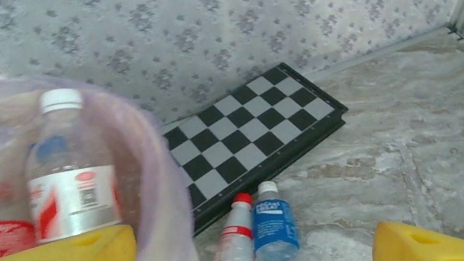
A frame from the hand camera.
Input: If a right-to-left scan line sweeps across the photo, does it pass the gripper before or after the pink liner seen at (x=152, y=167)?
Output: Before.
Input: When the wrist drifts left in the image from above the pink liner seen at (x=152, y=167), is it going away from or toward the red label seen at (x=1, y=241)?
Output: Toward.
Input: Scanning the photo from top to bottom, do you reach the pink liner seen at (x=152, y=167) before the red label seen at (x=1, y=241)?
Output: Yes.
